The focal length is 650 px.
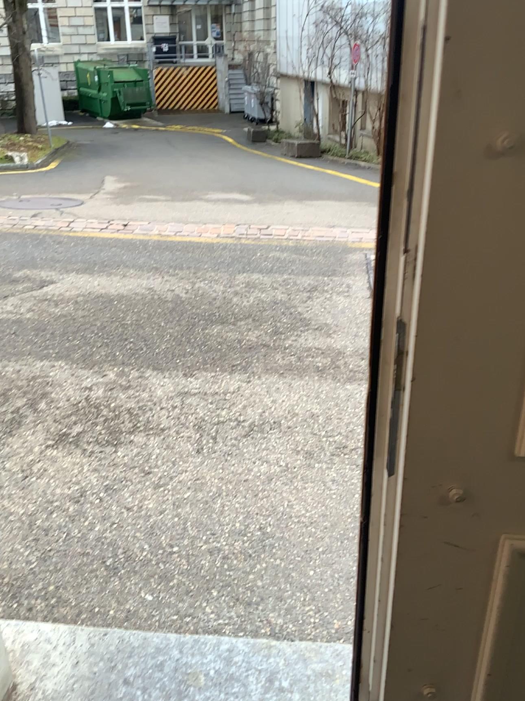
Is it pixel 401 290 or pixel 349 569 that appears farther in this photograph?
pixel 349 569

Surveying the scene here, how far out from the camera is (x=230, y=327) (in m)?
4.13

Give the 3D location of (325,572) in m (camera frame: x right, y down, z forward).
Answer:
(0.21, 0.74, 2.19)

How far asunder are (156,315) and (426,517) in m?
3.61

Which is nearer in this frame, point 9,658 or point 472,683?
point 472,683

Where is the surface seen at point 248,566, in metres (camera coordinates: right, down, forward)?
(-0.05, 0.73, 2.21)

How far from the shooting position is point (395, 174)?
0.70m

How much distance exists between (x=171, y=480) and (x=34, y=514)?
53 cm

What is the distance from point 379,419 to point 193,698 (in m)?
1.14

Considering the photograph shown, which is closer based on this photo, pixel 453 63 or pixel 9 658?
pixel 453 63

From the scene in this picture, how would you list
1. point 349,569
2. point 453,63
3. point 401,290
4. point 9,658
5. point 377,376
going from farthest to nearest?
point 349,569
point 9,658
point 377,376
point 401,290
point 453,63

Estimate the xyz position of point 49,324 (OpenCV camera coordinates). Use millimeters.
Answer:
(-1337, -163, 4078)

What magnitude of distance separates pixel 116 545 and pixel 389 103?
1960 mm

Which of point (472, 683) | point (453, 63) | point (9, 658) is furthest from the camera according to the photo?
point (9, 658)

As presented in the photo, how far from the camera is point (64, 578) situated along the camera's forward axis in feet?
6.99

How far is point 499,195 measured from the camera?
25.2 inches

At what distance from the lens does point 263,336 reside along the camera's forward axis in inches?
158

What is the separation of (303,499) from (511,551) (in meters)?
1.77

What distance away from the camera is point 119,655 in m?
1.74

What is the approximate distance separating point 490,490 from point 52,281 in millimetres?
4481

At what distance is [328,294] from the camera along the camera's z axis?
4.69 metres

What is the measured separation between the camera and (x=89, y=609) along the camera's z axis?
2.01 m

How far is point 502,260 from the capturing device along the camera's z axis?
2.19 ft
